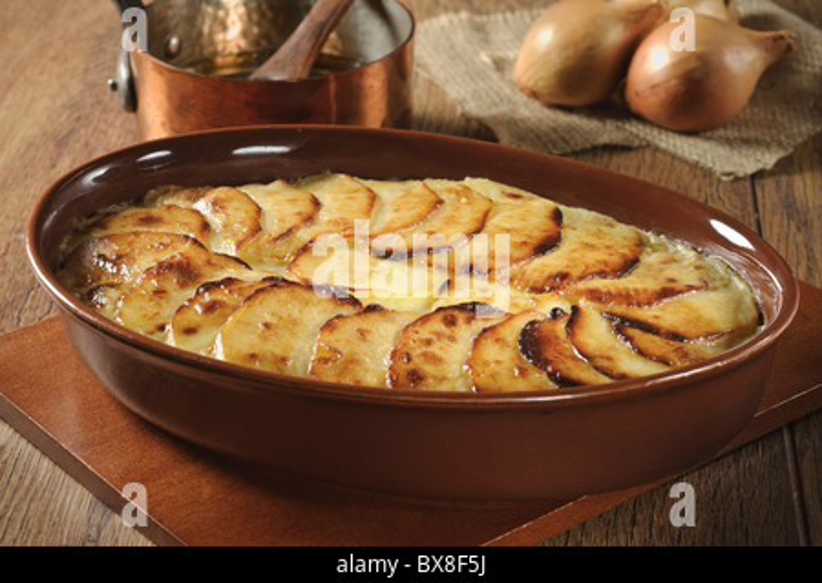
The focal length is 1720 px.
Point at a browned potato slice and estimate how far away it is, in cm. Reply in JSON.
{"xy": [695, 315], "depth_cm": 64.3}
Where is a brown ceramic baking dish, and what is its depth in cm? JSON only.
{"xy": [406, 417], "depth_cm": 56.0}
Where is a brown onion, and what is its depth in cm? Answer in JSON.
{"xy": [700, 74], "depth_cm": 86.1}
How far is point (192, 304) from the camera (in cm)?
63.0
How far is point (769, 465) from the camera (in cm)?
64.4
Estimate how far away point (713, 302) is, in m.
0.65
